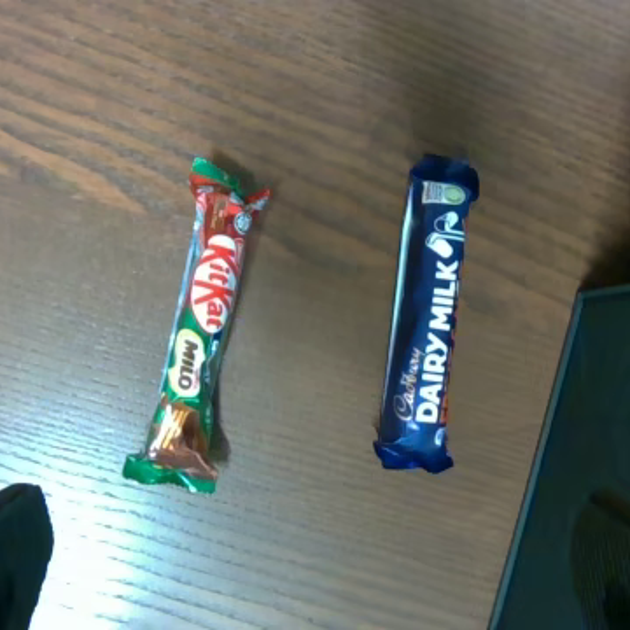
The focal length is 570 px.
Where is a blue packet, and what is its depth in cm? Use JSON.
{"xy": [443, 193], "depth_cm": 25.6}
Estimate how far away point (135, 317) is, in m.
0.260
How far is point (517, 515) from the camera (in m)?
0.282
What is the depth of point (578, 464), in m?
0.253
